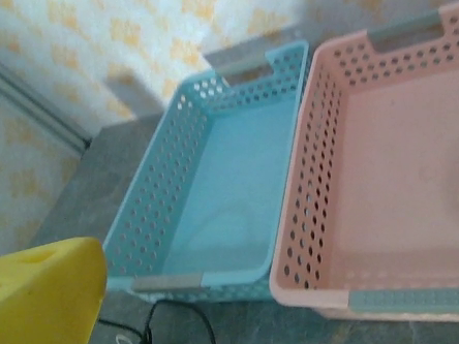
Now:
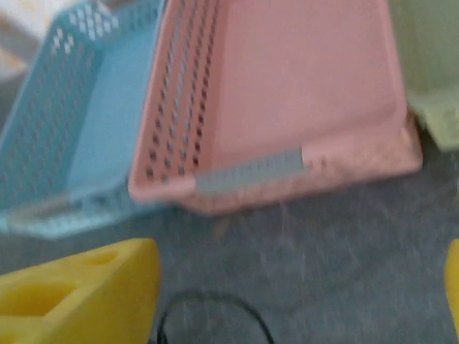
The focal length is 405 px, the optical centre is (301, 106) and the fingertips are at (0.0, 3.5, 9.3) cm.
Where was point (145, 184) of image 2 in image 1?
[286, 286]
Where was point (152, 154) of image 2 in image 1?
[289, 251]
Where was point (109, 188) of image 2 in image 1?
[247, 281]
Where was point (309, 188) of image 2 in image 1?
[450, 318]
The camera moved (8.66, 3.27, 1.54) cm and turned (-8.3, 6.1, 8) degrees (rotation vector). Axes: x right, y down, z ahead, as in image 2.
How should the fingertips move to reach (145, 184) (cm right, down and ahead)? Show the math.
Same point in image 1: (286, 286)
Lens distortion: small
Without the rotation = (286, 286) rotated by (8.3, -6.1, -8) degrees = (265, 224)
Shift in x = 265 - 145 = 120 px
Pixels from centre = 265 - 301 = -36 px
Depth = (focal length × move right - pixels from centre × move ahead) / shift = (405 × 8.66 - (-36) × 1.54) / 120 = (3507.3 - (-55.44)) / 120 = 3562.74 / 120 = 29.7 cm
Right of the camera = (x - centre x) × depth / focal length = (145 - 301) × 29.7 / 405 = -11.4 cm
Down from the camera = (y - centre y) × depth / focal length = (184 - 106) × 29.7 / 405 = 5.7 cm
From the fingertips = (right, down, depth) - fingertips = (-11.4, 5.7, 29.7) - (0.0, 3.5, 9.3) = (-11.4, 2.2, 20.4) cm
Between the fingers? no
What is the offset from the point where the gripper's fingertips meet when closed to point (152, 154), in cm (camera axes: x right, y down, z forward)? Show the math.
Same point in image 1: (289, 251)
Lens distortion: small
Without the rotation = (289, 251) rotated by (8.3, -6.1, -8) degrees = (263, 192)
Shift in x = 263 - 152 = 111 px
Pixels from centre = 263 - 301 = -38 px
Depth = (focal length × move right - pixels from centre × move ahead) / shift = (405 × 8.66 - (-38) × 1.54) / 111 = (3507.3 - (-58.52)) / 111 = 3565.82 / 111 = 32.1 cm
Right of the camera = (x - centre x) × depth / focal length = (152 - 301) × 32.1 / 405 = -11.8 cm
Down from the camera = (y - centre y) × depth / focal length = (154 - 106) × 32.1 / 405 = 3.8 cm
From the fingertips = (right, down, depth) - fingertips = (-11.8, 3.8, 32.1) - (0.0, 3.5, 9.3) = (-11.8, 0.3, 22.8) cm
Between the fingers? no
